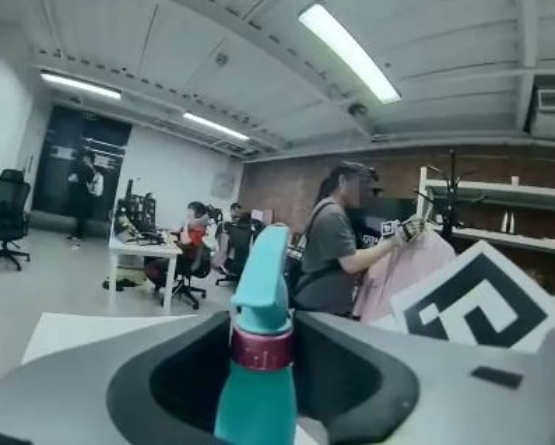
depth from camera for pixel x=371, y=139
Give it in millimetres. approx. 3000 mm
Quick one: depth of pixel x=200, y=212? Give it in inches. approx. 90.5 in
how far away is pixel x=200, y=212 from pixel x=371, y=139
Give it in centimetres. approx. 268.7 cm
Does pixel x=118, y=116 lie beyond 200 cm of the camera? yes
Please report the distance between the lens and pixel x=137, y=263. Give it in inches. approx. 93.8 in
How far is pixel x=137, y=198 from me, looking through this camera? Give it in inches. approx. 62.2 in
